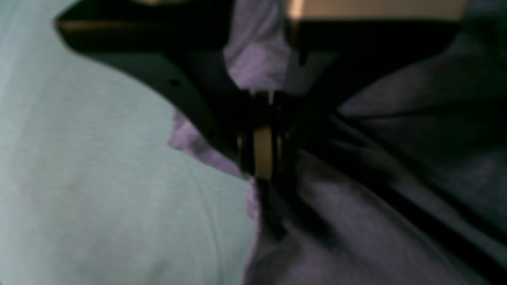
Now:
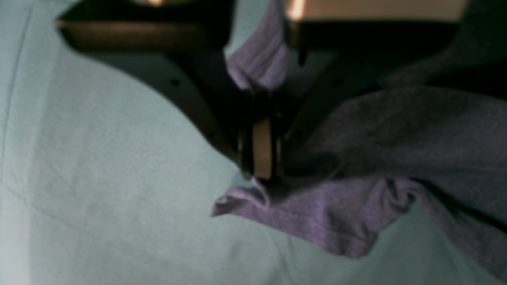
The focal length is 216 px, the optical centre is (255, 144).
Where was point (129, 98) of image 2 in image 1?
[85, 74]
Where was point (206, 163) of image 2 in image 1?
[147, 161]
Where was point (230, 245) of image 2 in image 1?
[153, 265]
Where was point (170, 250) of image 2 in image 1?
[88, 254]
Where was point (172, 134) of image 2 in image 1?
[118, 121]
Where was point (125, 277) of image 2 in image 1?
[42, 271]
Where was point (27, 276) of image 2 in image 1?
out of view
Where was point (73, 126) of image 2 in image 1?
[29, 96]
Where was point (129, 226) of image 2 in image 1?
[54, 216]
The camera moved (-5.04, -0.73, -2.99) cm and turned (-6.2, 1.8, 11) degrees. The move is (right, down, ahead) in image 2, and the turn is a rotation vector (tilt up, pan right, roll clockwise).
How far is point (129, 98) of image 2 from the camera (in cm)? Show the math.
In image 1: (85, 74)
Lens distortion: small
Without the rotation = (85, 74) rotated by (6.2, -1.8, -11) degrees = (54, 82)
Shift in x = 54 - 129 = -75 px
Pixels from centre = 54 - 255 = -201 px
Depth = (focal length * move right - pixels from centre * move ahead) / shift = (216 * (-5.04) - (-201) * (-2.99)) / (-75) = (-1088.64 - 600.99) / (-75) = -1689.63 / (-75) = 22.5 cm
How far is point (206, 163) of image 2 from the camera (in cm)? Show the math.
In image 1: (147, 161)
Lens distortion: small
Without the rotation = (147, 161) rotated by (6.2, -1.8, -11) degrees = (142, 159)
Shift in x = 142 - 206 = -64 px
Pixels from centre = 142 - 255 = -113 px
Depth = (focal length * move right - pixels from centre * move ahead) / shift = (216 * (-5.04) - (-113) * (-2.99)) / (-64) = (-1088.64 - 337.87) / (-64) = -1426.51 / (-64) = 22.3 cm
